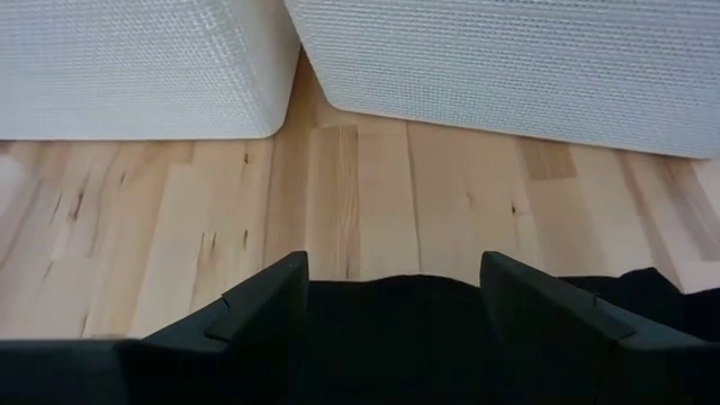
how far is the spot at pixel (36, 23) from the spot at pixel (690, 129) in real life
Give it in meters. Somewhere around 0.435 m.
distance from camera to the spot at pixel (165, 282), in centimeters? It's roughly 28.8 cm from the lens.
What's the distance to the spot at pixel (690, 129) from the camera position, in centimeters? 25.5 cm or so.
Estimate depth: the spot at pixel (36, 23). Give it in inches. 8.7 in from the camera.
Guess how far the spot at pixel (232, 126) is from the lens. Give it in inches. 12.6 in, roughly.
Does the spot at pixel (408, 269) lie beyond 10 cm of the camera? Yes
